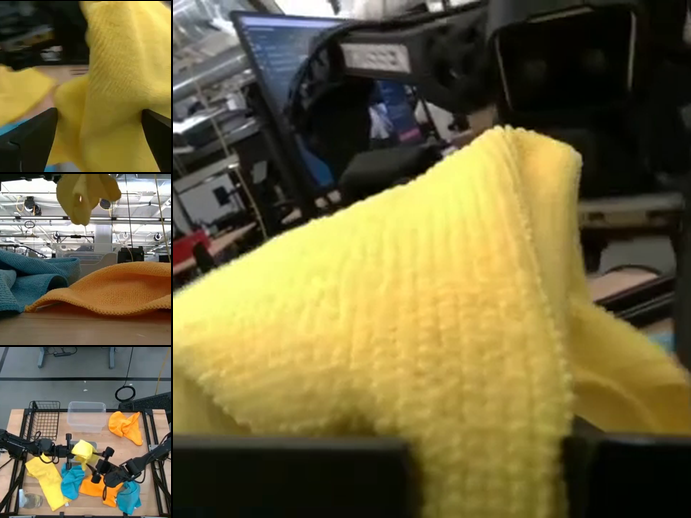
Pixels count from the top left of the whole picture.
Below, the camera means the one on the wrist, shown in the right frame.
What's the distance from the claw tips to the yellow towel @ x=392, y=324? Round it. ~0.05 metres
